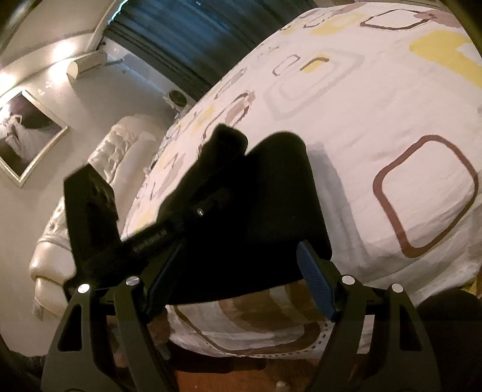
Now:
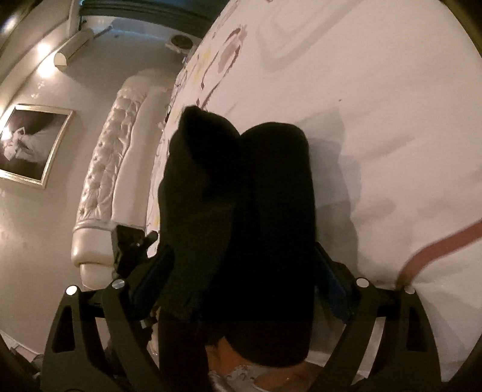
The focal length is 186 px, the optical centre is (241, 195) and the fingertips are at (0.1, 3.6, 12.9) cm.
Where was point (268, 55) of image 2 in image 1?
[276, 111]
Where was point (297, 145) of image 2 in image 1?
[298, 145]
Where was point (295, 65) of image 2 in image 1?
[295, 116]
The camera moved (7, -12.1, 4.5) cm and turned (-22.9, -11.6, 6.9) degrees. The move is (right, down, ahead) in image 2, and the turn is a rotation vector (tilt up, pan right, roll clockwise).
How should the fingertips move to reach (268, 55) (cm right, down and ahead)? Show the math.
In image 1: (276, 111)
Lens distortion: too large to triangulate
Depth ~ 20.1 cm
Right of the camera ~ 3.8 cm
Down from the camera ~ -19.3 cm
Offset = (right, down, depth) - fingertips = (3.8, -19.3, 20.1) - (0.1, 3.6, 12.9) = (3.7, -22.9, 7.2) cm
Between the fingers? no
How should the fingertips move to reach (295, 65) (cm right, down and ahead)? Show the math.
In image 1: (295, 116)
Lens distortion: too large to triangulate
Depth ~ 15.3 cm
Right of the camera ~ 5.6 cm
Down from the camera ~ -13.5 cm
Offset = (right, down, depth) - fingertips = (5.6, -13.5, 15.3) - (0.1, 3.6, 12.9) = (5.5, -17.1, 2.4) cm
Between the fingers? no
